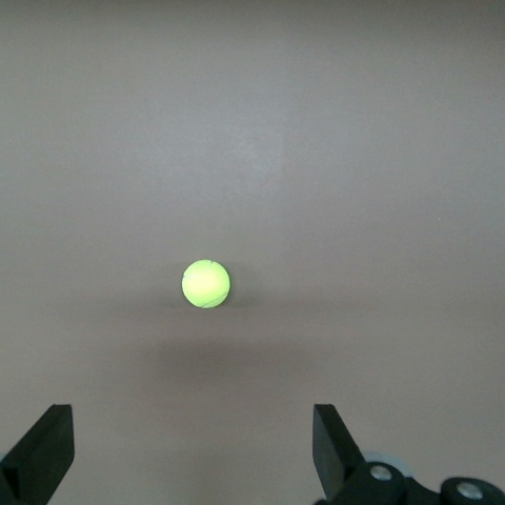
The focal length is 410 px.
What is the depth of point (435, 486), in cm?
60.8
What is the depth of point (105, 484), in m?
0.626
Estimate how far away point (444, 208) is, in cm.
56.0
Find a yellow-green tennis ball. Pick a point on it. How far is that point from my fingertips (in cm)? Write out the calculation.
Where the fingertips would meet: pixel (194, 411), depth ~ 16.4 cm
Yellow-green tennis ball: pixel (206, 283), depth ~ 54.0 cm
Forward = object depth - fingertip depth = 54.0 - 16.4 = 37.6 cm
Right of the fingertips ~ -0.7 cm
Down from the fingertips ~ -2.7 cm
Total distance = sqrt(forward**2 + right**2 + down**2) = sqrt(37.6**2 + (-0.7)**2 + (-2.7)**2) = 37.7 cm
